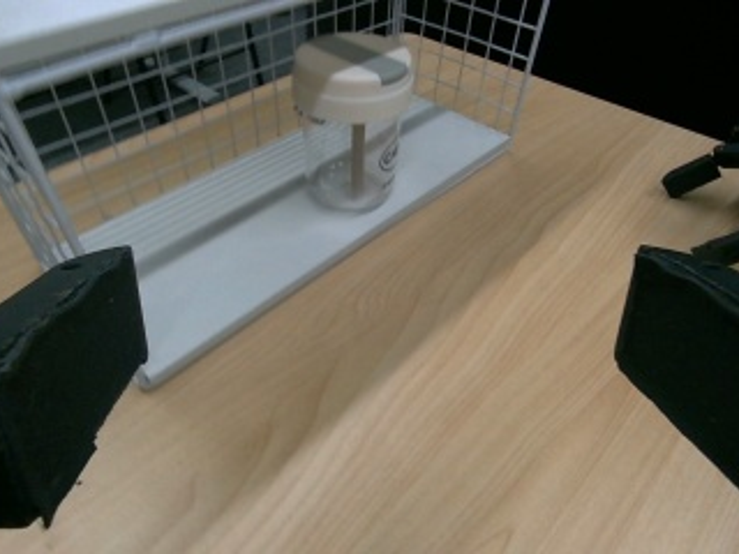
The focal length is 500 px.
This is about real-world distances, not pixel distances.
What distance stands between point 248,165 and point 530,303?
0.26 metres

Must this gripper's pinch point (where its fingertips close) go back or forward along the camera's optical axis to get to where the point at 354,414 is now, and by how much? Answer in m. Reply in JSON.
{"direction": "forward", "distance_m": 0.183}

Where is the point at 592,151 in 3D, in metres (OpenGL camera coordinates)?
(0.222, 0.126, -0.509)

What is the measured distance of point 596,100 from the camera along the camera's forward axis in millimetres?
586

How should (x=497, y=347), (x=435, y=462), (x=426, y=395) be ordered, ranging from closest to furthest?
(x=435, y=462), (x=426, y=395), (x=497, y=347)

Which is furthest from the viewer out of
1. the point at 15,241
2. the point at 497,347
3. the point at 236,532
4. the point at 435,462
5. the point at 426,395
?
the point at 15,241

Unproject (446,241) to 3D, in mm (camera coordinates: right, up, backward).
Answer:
(61, 29, -404)

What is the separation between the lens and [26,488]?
6.0 centimetres

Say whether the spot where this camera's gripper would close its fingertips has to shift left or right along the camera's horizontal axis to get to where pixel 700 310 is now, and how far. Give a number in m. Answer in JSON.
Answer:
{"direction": "right", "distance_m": 0.045}

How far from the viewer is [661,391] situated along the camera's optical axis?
0.09 meters

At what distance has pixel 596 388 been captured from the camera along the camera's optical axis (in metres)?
0.32

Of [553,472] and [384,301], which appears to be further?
[384,301]

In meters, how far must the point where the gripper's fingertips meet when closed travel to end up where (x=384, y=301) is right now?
0.24

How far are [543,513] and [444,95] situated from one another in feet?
1.50

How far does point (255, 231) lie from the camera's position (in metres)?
0.38

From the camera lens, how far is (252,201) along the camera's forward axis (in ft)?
1.32

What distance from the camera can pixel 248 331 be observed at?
0.33 metres

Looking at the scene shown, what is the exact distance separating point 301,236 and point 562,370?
0.20 metres

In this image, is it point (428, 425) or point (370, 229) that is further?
point (370, 229)

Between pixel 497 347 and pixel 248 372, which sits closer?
pixel 248 372

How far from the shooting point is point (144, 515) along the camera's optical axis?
0.814ft

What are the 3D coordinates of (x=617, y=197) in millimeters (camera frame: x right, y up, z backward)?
(221, 71, -456)

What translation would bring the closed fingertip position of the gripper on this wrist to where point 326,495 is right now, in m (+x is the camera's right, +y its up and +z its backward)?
(-0.027, -0.112, -0.149)

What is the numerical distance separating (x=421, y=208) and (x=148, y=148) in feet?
0.87

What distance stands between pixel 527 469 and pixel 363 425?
93 mm

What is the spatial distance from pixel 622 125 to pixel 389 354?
1.319ft

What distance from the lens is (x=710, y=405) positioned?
7.7cm
